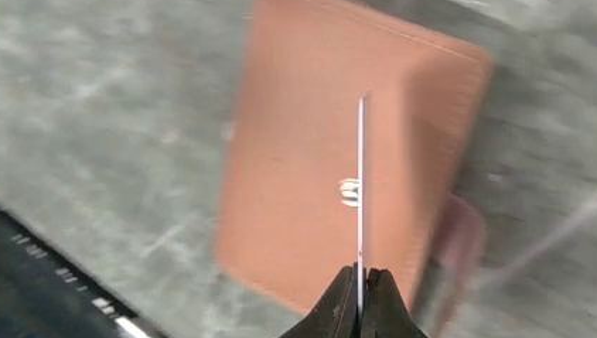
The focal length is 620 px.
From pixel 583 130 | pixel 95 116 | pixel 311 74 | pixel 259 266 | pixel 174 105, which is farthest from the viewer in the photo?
pixel 95 116

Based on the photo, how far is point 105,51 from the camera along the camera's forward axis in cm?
26.2

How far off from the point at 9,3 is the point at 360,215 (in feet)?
0.67

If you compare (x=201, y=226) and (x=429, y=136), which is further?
(x=201, y=226)

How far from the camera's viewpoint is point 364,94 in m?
0.17

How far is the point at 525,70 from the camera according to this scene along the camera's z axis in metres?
0.16

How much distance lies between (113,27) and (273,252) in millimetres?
114

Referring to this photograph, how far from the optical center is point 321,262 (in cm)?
19.8

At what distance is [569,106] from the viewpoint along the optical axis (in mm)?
154

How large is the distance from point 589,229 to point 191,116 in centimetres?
15.0

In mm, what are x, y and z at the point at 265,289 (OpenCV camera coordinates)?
(-11, 42, 216)

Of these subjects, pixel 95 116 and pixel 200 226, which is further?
pixel 95 116

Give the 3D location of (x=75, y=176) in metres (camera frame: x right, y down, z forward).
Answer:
(-0.101, 0.004, 0.300)

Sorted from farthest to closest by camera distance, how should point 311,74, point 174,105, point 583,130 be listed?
1. point 174,105
2. point 311,74
3. point 583,130

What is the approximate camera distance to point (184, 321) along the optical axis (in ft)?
0.93

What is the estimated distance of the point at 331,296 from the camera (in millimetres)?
121

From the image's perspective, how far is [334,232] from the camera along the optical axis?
7.53 inches

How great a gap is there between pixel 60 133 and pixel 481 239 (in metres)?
0.20

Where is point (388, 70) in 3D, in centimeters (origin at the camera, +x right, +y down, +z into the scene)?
(2.5, -2.7, 16.6)

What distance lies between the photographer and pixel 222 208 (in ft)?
0.71

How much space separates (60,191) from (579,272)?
0.24m

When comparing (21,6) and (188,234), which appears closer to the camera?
(188,234)
